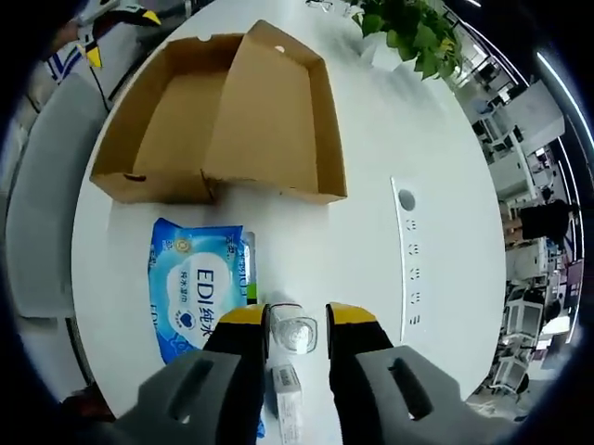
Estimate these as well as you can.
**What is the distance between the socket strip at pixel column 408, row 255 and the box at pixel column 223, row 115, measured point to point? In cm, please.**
~32.8 cm.

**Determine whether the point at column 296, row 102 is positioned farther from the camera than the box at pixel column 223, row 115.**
Yes.

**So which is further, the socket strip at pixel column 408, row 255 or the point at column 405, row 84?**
The point at column 405, row 84.

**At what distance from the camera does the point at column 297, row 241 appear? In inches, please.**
~9.7 in.

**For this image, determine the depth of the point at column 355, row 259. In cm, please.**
~25.9 cm.

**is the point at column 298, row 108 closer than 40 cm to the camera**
Yes.

